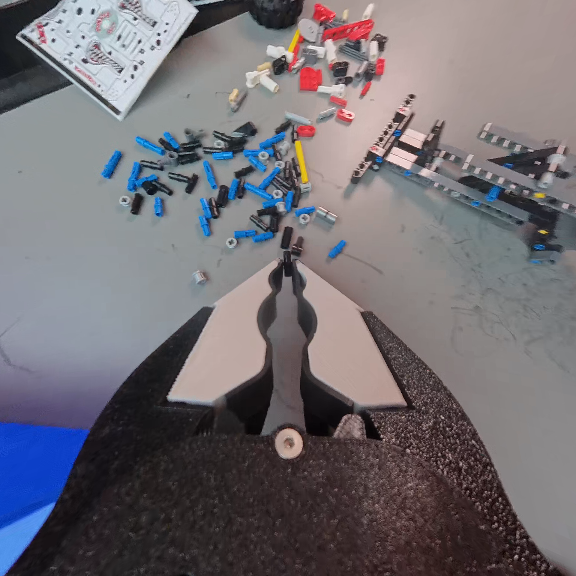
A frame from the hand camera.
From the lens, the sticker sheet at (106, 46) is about 19.9 cm away.
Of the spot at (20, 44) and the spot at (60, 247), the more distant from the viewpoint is the spot at (20, 44).
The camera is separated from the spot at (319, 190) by 19.7 cm.
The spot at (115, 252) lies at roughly 17.4 cm from the camera.
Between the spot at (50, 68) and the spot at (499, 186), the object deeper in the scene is the spot at (50, 68).
